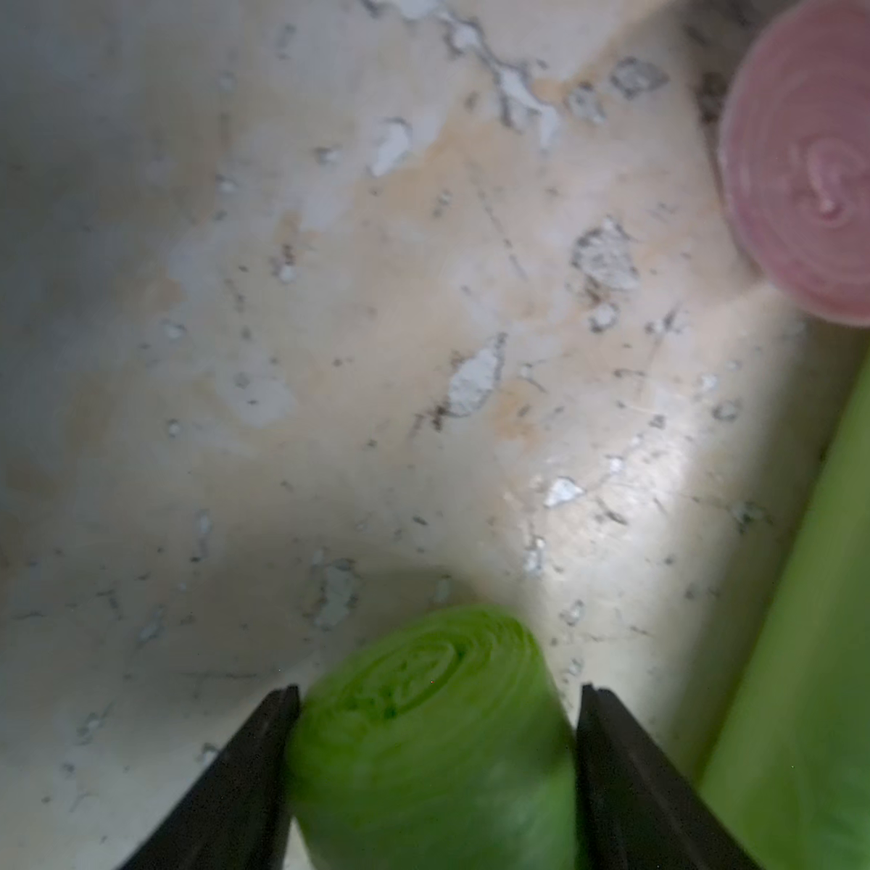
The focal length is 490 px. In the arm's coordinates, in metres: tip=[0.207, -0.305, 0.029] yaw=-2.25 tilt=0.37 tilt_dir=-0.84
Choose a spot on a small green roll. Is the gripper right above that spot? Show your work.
Small green roll: at (430, 760)
Where the gripper would land: (447, 714)
Error right in the image ≈ -0.004 m
Error up in the image ≈ 0.007 m, ignoring height (the point only appears below the landing spot because of the viewpoint)
Image right, in the arm's axes = (cos(yaw), sin(yaw)) = (cos(-2.25), sin(-2.25)) = (-0.628, -0.778)
Image up, in the arm's axes = (-sin(yaw), cos(yaw)) = (0.778, -0.628)
Move = error right × image right + error up × image up = -0.004 × (-0.628, -0.778) + 0.007 × (0.778, -0.628) = (0.008, -0.001) m
Goal = tip + move = (0.207, -0.305) + (0.008, -0.001) = (0.215, -0.306) m
Length of the move = √(0.008² + (-0.001)²) = 0.008 m
Lined up (within 0.02 m)? 0.008 < 0.02, so yes
